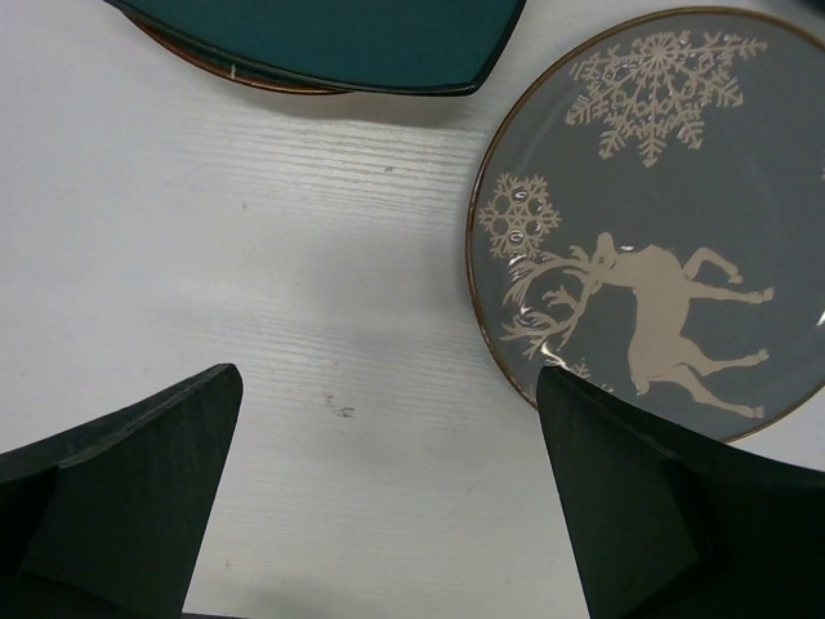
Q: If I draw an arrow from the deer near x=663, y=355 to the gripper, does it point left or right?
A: Left
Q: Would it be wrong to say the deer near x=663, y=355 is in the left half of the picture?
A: Yes
